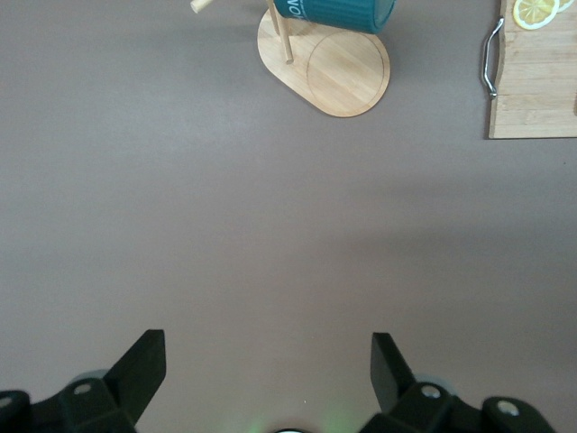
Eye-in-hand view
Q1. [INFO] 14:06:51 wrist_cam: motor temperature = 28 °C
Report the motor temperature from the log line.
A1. 28 °C

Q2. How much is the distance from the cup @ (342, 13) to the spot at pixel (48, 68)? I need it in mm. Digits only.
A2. 522

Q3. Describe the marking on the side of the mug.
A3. It has white capital letters printed on it, only partly in view.

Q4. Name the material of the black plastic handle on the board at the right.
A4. The handle isn't black plastic; it is silver and looks like metal.

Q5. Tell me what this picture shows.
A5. A robot gripper's black fingers are over a plain grey surface, with a teal mug on a wooden stand and a wooden board with citrus slices near the top.

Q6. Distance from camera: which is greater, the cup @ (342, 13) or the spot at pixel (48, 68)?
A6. spot at pixel (48, 68)

